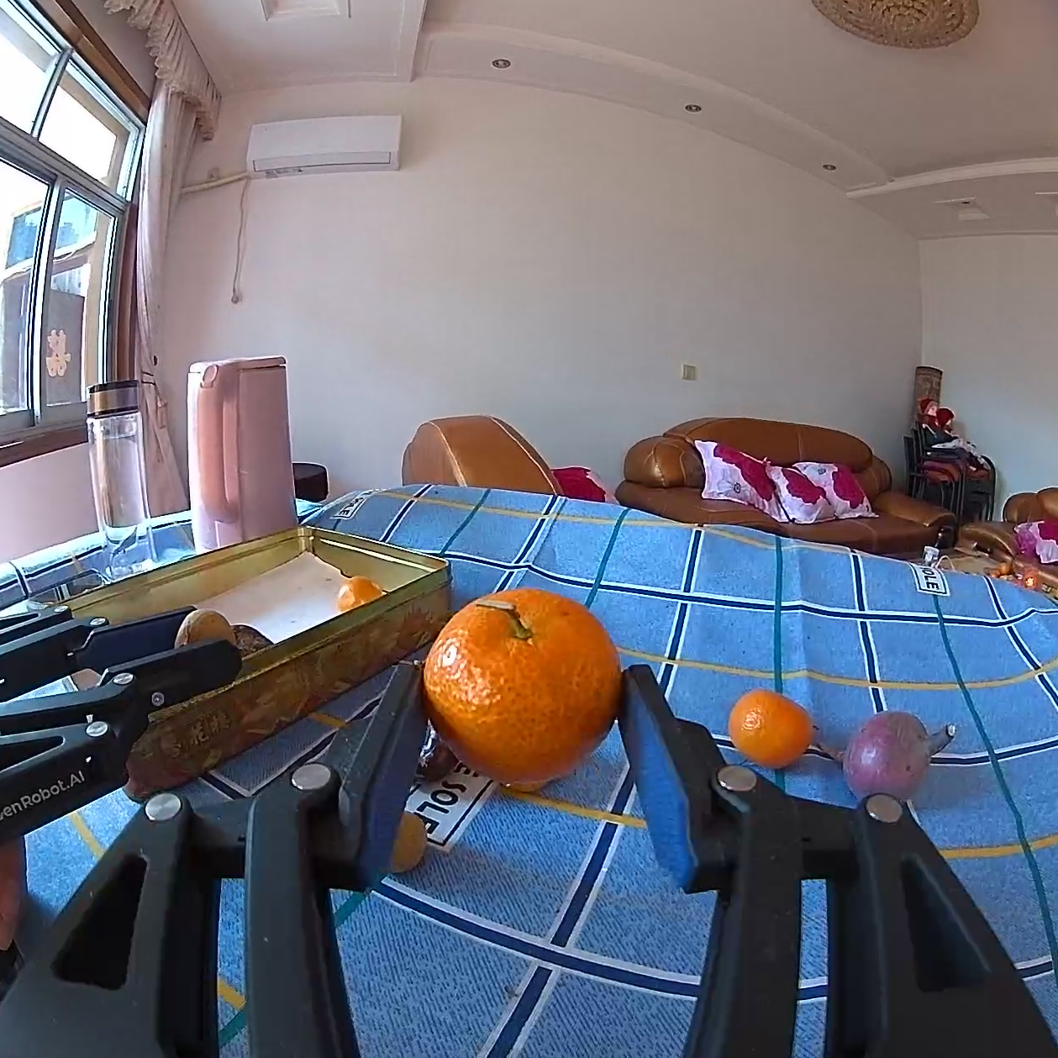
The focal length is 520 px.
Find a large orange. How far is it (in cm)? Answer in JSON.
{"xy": [521, 693], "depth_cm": 9.9}
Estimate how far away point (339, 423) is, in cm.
244.3
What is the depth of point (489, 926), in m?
0.15
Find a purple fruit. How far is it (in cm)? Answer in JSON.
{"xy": [886, 755], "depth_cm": 18.4}
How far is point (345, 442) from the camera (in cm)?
248.1
